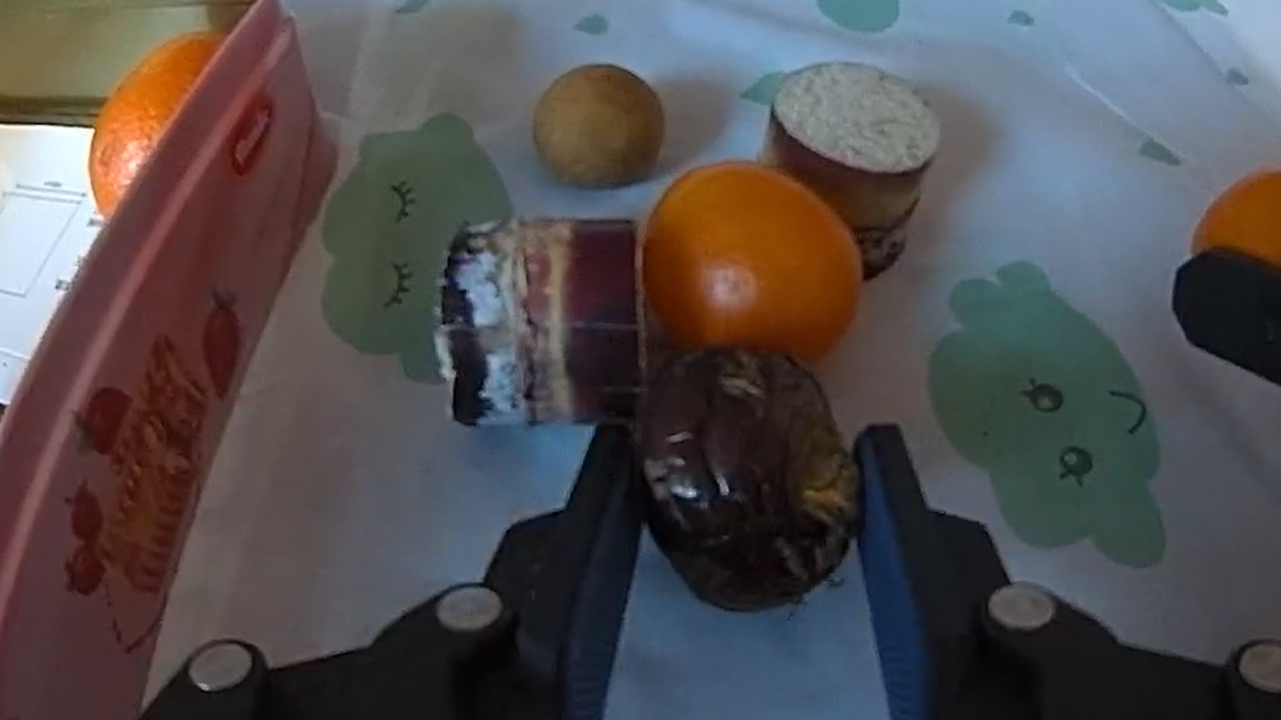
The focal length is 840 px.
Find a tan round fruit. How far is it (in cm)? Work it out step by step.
Position in the image: (598, 122)
Opposite edges: (533, 126), (664, 126)
Span in the image = 664 − 533 = 131 px
Real span ≈ 2.7 cm
Distance from the camera = focal length × real span ÷ span in the image = 840 × 2.7 ÷ 131 = 17.3 cm
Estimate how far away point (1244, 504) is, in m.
0.14
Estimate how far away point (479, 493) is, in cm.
12.7
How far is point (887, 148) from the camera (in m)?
0.15
